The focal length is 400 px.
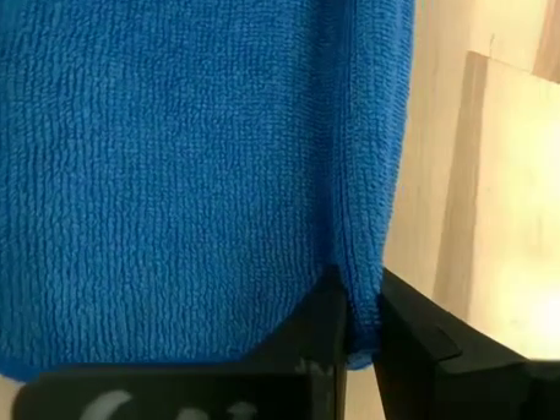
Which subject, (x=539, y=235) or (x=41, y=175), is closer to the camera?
(x=41, y=175)

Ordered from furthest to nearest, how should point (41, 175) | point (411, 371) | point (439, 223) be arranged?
point (439, 223) > point (41, 175) > point (411, 371)

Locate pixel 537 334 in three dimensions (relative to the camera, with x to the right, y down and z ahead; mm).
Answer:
(89, 43, 128)

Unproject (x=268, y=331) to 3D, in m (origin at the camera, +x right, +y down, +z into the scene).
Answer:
(-0.003, 0.033, 0.108)

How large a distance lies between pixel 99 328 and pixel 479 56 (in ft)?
0.479

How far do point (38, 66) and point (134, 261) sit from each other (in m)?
0.055

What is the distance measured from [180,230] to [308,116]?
0.155 feet

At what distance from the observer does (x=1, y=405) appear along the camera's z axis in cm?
10.1

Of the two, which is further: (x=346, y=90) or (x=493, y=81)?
(x=493, y=81)

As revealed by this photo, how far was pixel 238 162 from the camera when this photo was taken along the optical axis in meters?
0.112

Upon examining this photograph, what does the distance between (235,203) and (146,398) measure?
0.077 metres

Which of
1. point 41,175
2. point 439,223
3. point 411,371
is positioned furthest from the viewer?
point 439,223

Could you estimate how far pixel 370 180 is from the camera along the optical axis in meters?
0.100

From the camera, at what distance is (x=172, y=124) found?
0.112m

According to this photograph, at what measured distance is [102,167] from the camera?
0.354 ft

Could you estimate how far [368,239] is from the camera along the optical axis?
0.320 ft

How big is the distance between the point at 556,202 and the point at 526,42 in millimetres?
60

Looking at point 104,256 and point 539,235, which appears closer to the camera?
point 104,256

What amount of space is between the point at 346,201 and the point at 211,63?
55mm

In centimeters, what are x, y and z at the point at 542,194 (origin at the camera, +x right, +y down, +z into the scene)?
(9.4, -0.6, 13.3)

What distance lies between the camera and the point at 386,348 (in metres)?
0.079

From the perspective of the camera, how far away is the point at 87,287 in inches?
4.13

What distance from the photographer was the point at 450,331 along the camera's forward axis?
64 mm
